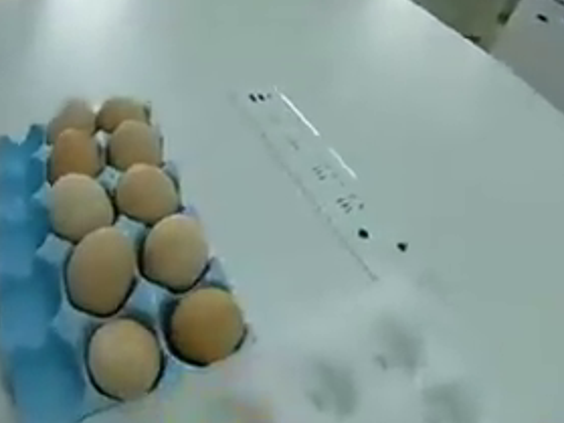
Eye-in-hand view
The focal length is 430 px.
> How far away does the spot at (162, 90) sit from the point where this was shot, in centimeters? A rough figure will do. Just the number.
43
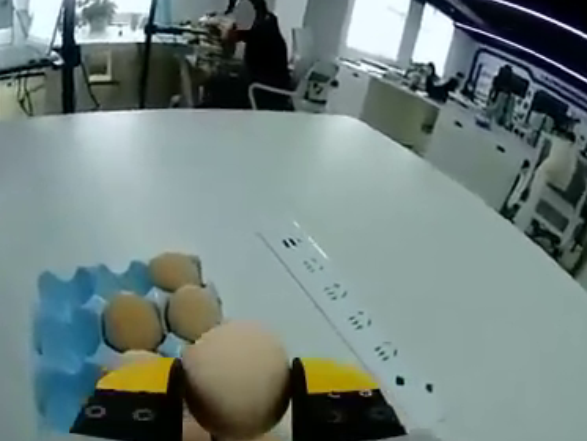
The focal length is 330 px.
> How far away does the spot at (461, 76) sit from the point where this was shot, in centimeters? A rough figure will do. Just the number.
556
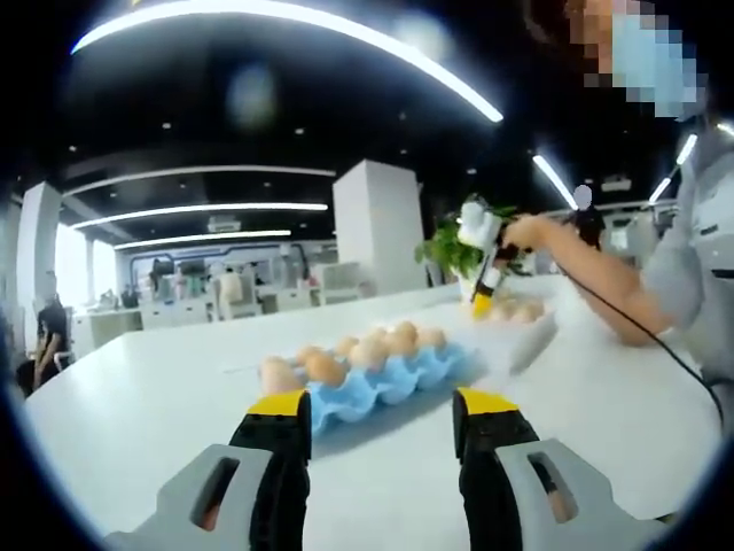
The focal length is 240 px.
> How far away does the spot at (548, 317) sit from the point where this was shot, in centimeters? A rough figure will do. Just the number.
35
